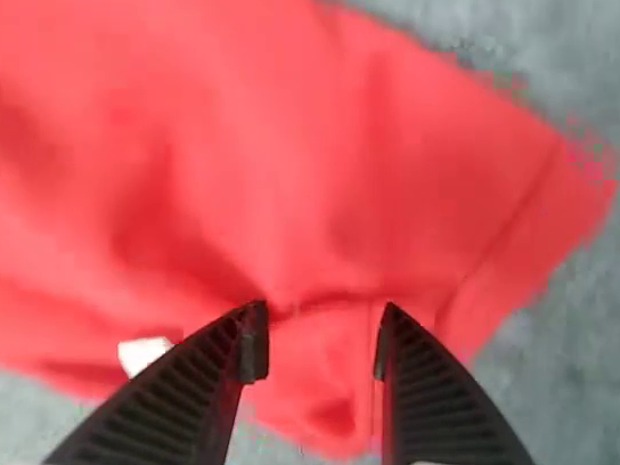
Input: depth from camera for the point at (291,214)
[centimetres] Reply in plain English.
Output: The point at (291,214) sits 15.1 centimetres from the camera.
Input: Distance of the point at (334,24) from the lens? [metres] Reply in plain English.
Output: The range from the camera to the point at (334,24) is 0.131 metres.
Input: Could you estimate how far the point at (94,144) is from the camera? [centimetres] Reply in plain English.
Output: In this image, the depth of the point at (94,144) is roughly 14.3 centimetres.
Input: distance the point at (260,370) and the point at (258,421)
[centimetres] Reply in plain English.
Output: Measured in 3D, the distance from the point at (260,370) to the point at (258,421) is 7.2 centimetres.
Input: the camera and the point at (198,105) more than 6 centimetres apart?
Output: yep
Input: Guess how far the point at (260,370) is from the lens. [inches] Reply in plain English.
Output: The depth of the point at (260,370) is 4.7 inches.
